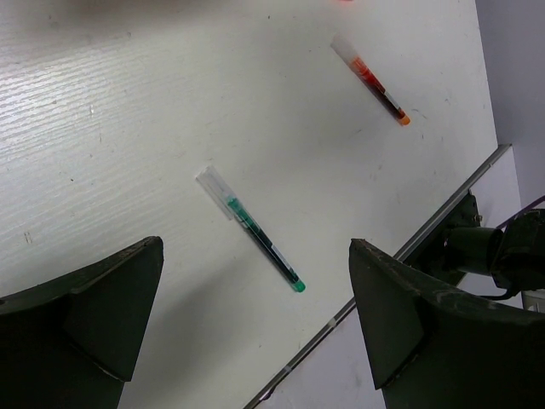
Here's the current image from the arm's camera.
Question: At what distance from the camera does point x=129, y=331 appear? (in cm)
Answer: Maybe 11.4 cm.

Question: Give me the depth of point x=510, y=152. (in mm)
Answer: Point x=510, y=152 sits about 600 mm away.

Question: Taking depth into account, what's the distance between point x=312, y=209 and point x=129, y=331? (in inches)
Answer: Around 8.8 in, point to point.

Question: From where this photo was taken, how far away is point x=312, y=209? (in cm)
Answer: I'd say 31.4 cm.

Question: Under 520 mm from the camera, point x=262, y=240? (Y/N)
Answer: Y

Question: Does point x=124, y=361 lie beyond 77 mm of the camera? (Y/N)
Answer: Y

